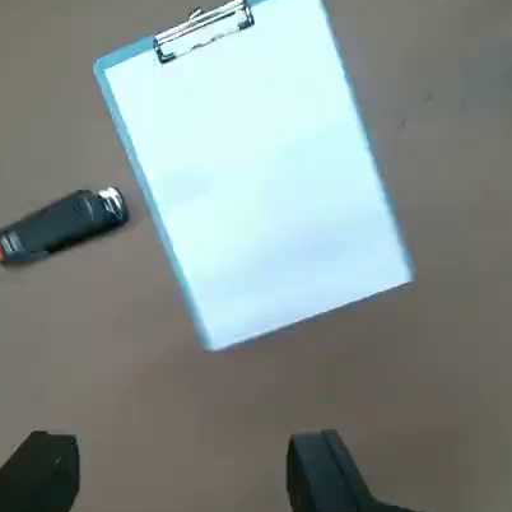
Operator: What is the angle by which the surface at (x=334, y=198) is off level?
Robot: 1°.
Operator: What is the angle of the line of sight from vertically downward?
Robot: 7°.
